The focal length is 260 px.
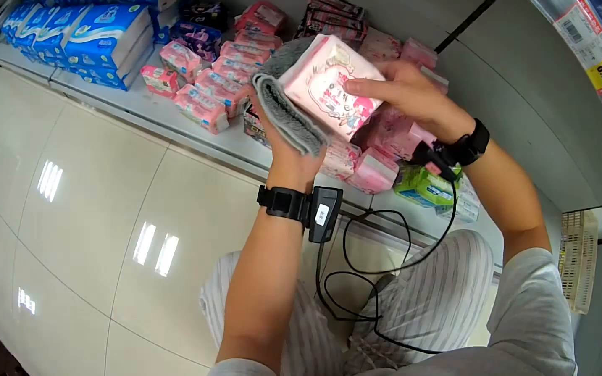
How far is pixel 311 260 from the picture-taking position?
72.9 cm

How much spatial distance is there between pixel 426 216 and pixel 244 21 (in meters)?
0.737

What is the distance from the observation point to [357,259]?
0.789 metres

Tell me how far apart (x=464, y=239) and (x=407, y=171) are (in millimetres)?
247

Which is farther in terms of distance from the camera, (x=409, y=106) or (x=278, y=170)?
(x=278, y=170)

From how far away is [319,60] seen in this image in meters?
0.250

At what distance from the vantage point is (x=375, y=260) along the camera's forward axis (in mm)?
789

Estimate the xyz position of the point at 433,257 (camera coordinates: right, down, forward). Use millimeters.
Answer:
(250, 132, 432)

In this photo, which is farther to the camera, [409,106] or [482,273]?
[482,273]

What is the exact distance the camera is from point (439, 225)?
0.649m

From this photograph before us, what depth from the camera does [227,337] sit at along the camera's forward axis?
0.869 feet

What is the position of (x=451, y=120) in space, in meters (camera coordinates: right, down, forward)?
(0.172, -0.080, 0.254)

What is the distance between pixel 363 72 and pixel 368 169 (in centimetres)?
29.0

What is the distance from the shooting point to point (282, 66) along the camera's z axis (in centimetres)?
34.1

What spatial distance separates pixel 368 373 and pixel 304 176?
0.303 m

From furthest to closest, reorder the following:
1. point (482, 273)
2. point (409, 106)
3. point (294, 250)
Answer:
1. point (482, 273)
2. point (294, 250)
3. point (409, 106)

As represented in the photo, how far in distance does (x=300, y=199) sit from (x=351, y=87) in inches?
5.78

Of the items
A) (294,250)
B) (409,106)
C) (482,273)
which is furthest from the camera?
(482,273)

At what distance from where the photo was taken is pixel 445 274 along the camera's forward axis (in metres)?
0.396

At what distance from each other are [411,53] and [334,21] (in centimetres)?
19.5

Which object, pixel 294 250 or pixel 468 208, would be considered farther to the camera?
pixel 468 208

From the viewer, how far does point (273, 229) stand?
0.306m

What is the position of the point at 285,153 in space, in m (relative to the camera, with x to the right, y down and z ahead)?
(-0.019, -0.042, 0.311)
